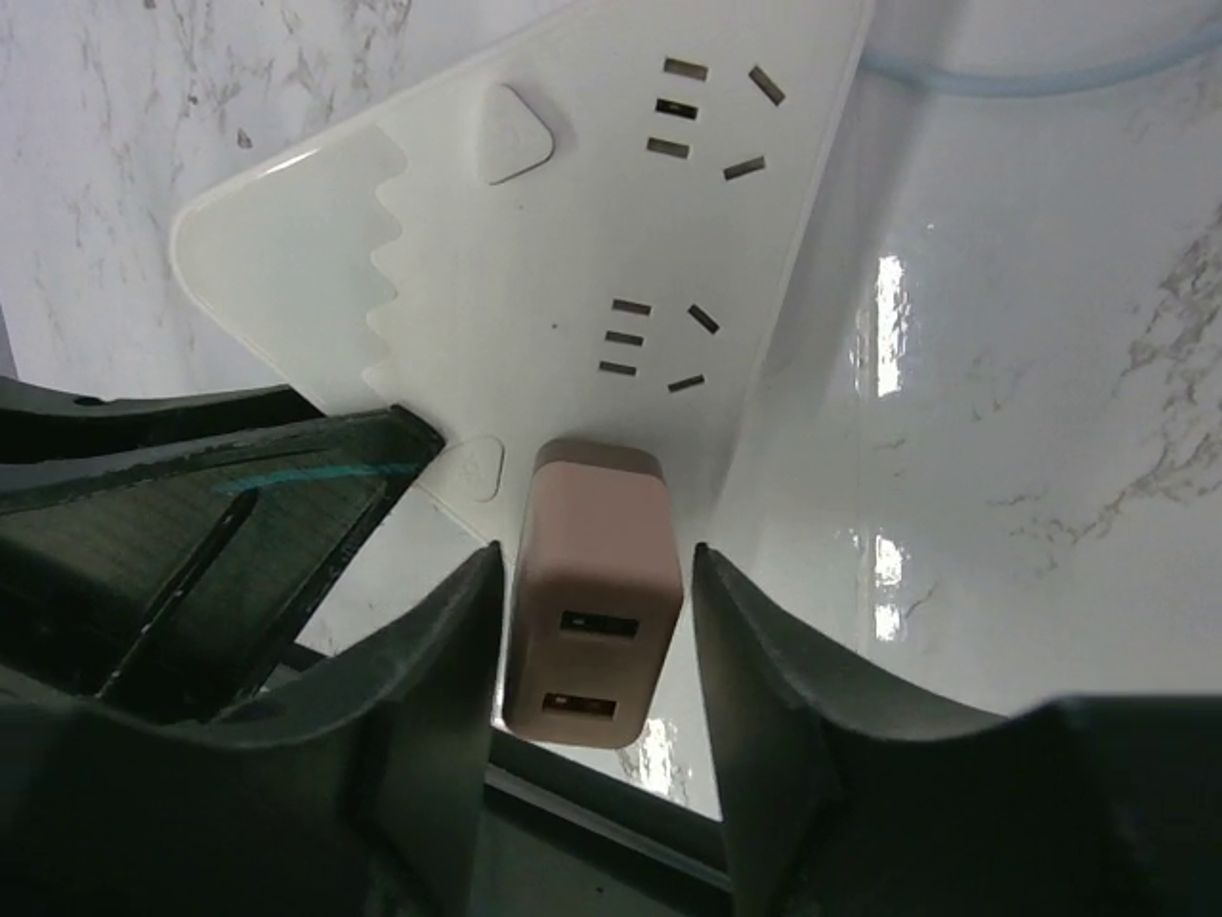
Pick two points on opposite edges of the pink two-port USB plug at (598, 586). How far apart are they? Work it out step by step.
True size ~ 5.8 cm
Edges: (572, 745), (621, 448)
Size in pixels = sqrt((621 - 572)**2 + (745 - 448)**2) = 301 px
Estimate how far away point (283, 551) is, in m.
0.15
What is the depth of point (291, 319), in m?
0.14
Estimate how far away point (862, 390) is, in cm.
16.2
